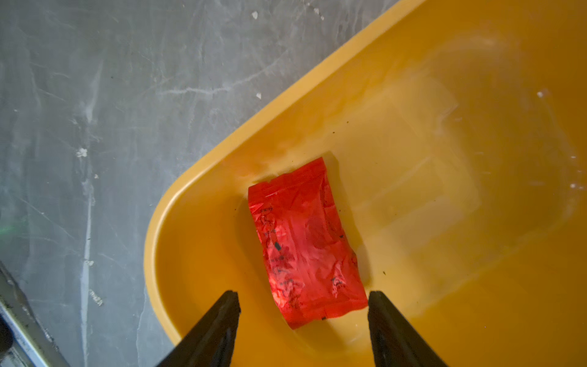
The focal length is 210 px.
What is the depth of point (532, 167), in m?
0.135
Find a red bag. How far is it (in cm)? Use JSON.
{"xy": [308, 255], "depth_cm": 12.3}
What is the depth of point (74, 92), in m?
0.159
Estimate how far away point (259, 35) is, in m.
0.145
